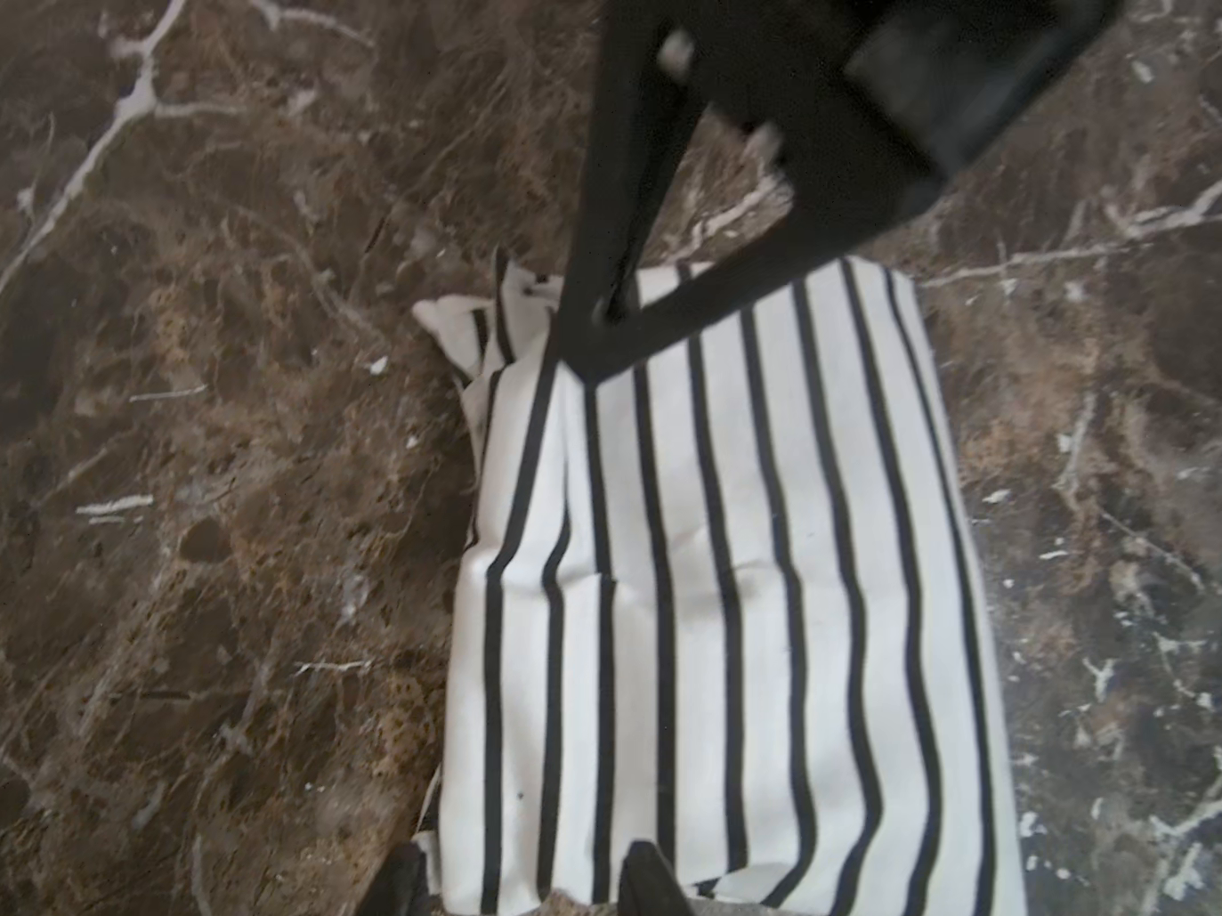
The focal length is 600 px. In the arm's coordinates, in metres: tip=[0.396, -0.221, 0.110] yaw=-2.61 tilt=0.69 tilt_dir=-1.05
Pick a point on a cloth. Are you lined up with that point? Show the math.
Cloth: at (723, 673)
Where the gripper would land, going straight down: (521, 781)
Error right in the picture ≈ 0.062 m
Error up in the picture ≈ 0.029 m
Picture right, in the arm's axes = (cos(yaw), sin(yaw)) = (cos(-2.61), sin(-2.61)) = (-0.862, -0.507)
Picture up, in the arm's axes = (-sin(yaw), cos(yaw)) = (0.507, -0.862)
Move = error right × picture right + error up × picture up = 0.062 × (-0.862, -0.507) + 0.029 × (0.507, -0.862) = (-0.039, -0.056) m
New position = tip + move = (0.396, -0.221) + (-0.039, -0.056) = (0.357, -0.277) m
Length of the move = √((-0.039)² + (-0.056)²) = 0.068 m
Lined up (within 0.02 m)? 0.068 ≥ 0.02, so no
